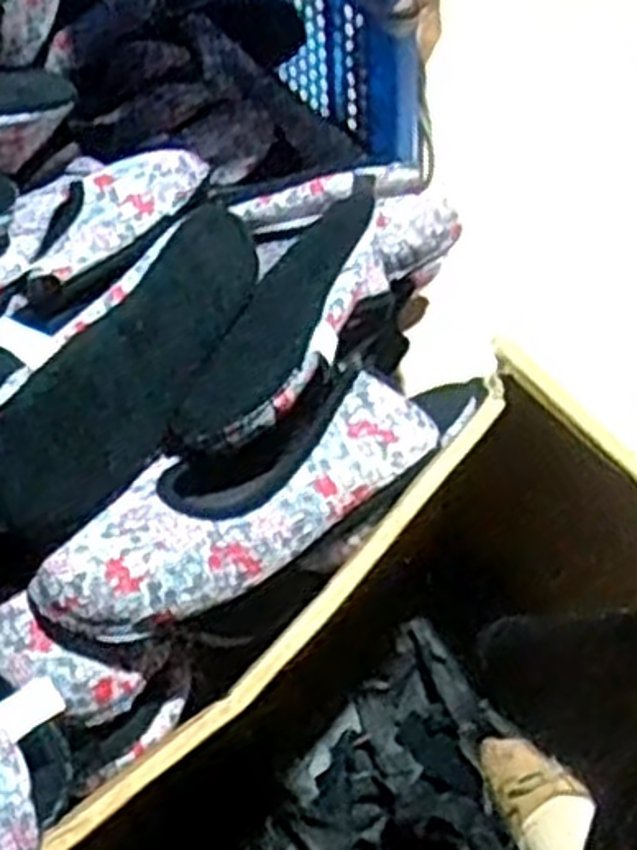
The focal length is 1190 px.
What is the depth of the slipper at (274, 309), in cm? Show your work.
Edge pixels: (372, 195), (202, 453)
True size across the view ≈ 20.6 cm
Size in the image = √((372 − 202)² + (453 − 195)²) = 309 px
Distance from the camera = focal length × true size / size in the image = 1190 × 20.6 / 309 = 79.3 cm
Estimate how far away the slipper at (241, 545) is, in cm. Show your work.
Edge pixels: (36, 610), (426, 416)
True size across the view ≈ 25.6 cm
Size in the image = √((426 − 36)² + (610 − 416)²) = 436 px
Distance from the camera = focal length × true size / size in the image = 1190 × 25.6 / 436 = 69.9 cm
